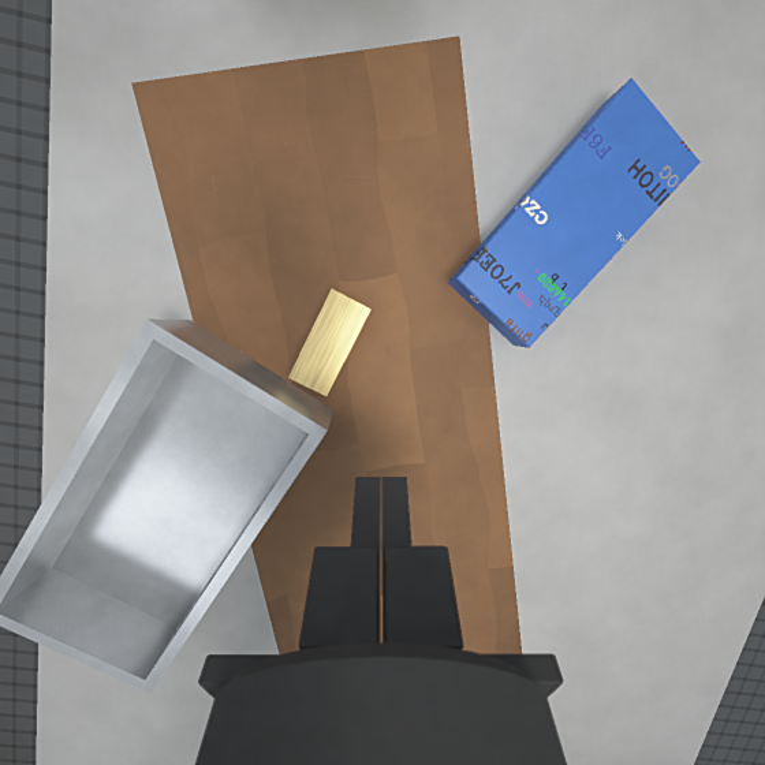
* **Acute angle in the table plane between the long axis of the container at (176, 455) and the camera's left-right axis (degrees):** 56°
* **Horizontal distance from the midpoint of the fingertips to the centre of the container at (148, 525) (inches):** 6 inches
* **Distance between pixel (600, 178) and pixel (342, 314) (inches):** 7 inches
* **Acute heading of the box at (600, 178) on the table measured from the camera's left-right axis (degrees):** 49°
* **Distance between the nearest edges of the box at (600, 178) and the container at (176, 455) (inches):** 5 inches
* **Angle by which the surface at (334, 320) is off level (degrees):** 0°
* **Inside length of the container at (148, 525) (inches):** 8 inches
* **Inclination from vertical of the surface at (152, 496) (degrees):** 90°
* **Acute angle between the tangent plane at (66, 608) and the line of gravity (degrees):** 0°
